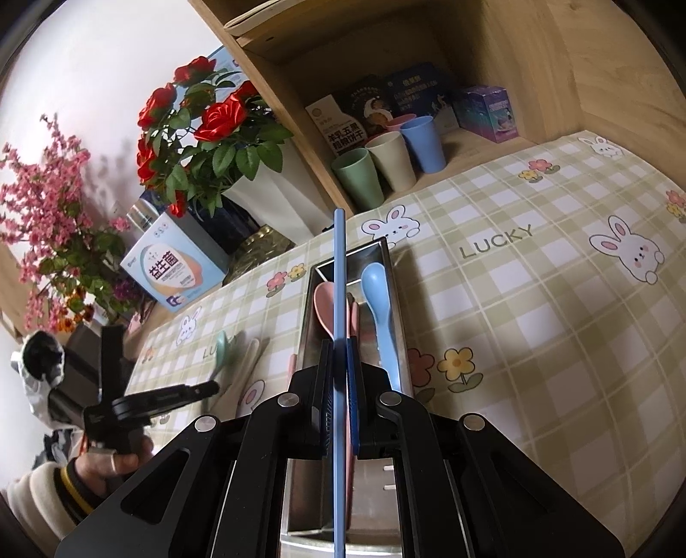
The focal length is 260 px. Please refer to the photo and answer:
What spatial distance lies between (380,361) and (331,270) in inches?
5.01

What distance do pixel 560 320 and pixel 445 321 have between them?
0.107 metres

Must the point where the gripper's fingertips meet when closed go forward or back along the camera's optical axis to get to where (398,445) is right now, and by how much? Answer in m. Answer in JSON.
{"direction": "back", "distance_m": 0.065}

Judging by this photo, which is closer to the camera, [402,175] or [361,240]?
[361,240]

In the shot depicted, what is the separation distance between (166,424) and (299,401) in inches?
16.21

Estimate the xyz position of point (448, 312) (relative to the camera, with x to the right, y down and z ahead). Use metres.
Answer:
(0.102, 0.025, 0.230)

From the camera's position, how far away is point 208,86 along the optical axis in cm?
26.0

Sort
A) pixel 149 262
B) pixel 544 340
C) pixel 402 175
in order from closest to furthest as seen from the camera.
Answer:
pixel 544 340 < pixel 402 175 < pixel 149 262

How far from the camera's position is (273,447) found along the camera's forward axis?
59 mm

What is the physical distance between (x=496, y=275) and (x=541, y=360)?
0.326 feet

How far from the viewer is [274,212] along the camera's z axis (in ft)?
1.478

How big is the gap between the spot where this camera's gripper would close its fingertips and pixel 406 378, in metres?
0.064

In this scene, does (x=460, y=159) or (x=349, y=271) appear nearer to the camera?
(x=349, y=271)

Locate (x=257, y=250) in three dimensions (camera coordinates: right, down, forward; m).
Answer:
(-0.203, -0.086, 0.643)

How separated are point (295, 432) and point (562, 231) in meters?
0.306

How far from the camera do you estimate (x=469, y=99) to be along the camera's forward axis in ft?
1.379

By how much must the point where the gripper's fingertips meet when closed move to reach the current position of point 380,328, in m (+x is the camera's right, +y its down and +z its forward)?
(0.037, 0.003, 0.106)

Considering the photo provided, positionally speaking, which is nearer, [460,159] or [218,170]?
[218,170]

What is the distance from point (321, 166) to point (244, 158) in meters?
0.120

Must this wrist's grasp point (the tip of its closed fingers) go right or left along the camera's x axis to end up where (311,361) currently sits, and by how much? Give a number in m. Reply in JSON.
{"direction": "left", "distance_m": 0.025}

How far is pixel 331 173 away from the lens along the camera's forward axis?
0.402 meters

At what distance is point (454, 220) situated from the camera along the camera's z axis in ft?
1.016

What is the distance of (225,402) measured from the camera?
29.4cm

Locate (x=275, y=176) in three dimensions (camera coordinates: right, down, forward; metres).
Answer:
(-0.101, -0.174, 0.394)

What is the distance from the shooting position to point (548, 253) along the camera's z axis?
0.203m

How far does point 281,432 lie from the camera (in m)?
0.067

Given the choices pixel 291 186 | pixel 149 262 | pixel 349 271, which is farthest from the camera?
pixel 149 262
